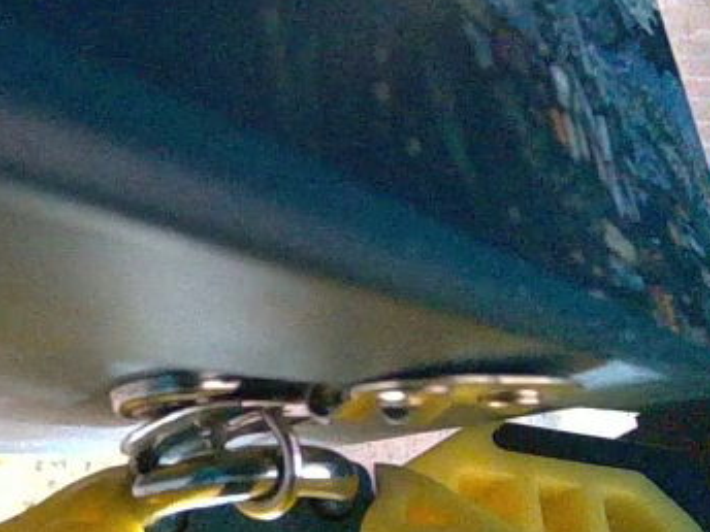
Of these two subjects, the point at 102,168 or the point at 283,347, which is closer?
the point at 102,168

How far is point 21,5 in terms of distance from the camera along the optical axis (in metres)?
0.04

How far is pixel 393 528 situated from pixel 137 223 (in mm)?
47

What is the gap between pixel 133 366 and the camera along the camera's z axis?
0.07 m

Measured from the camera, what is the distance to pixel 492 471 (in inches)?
5.26

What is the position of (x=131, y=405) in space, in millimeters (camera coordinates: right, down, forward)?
(-24, 15, 83)

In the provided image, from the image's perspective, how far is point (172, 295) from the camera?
0.06 meters

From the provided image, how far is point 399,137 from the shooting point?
59mm

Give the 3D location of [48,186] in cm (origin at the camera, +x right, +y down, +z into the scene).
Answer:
(-1.6, -0.4, 3.9)

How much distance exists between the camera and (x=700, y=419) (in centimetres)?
16.8

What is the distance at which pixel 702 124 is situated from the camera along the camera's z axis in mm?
596

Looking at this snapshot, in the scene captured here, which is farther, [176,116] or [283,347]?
[283,347]

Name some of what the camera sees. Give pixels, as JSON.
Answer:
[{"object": "hasp plates", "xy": [450, 396]}]

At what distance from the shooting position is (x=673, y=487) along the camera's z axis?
5.69 inches

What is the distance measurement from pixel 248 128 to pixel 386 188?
0.51 inches

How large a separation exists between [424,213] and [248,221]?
16mm

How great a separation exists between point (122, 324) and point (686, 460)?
0.12 m
